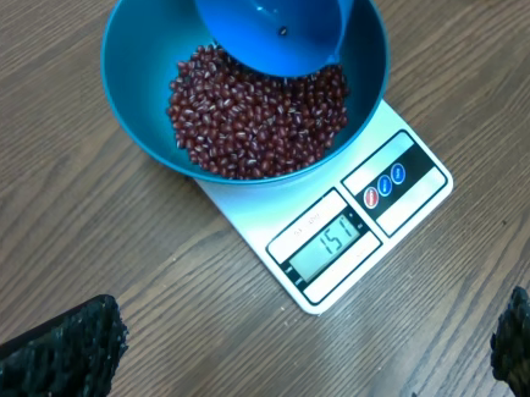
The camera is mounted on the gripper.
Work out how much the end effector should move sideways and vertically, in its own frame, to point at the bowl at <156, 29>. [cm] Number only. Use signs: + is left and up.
[10.8, 4.5]
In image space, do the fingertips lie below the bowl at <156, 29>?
yes
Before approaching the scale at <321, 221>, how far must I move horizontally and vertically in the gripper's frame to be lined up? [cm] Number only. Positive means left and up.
[-0.4, -8.3]
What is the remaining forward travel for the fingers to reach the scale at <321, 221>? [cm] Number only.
17.5
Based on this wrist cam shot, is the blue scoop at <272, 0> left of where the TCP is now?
yes
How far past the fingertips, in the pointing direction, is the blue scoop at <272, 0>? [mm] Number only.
182
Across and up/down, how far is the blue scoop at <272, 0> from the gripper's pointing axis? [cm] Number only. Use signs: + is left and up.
[2.6, 6.4]
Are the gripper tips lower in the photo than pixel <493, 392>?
no
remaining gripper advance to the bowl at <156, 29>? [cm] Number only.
21.3
